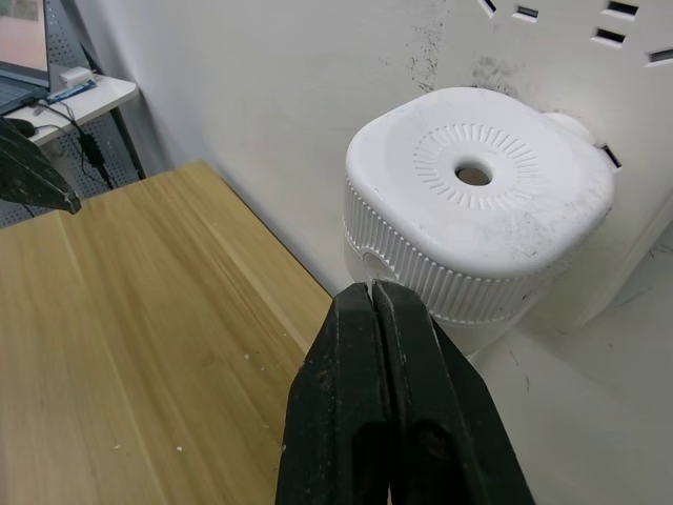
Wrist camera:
**How far is the spot at (529, 66) away from the spot at (67, 91)? Use inches.**
In the real scene, the spot at (529, 66) and the spot at (67, 91) are separated by 37.2 in, point to point.

**Could you check which is nearer to the camera, the spot at (317, 283) or the spot at (410, 238)?**
Of the spot at (317, 283) and the spot at (410, 238), the lower depth value goes to the spot at (410, 238).

**In this picture, how far from the camera is the spot at (402, 245)? Use inches.**
The spot at (402, 245) has a depth from the camera of 3.4 in.

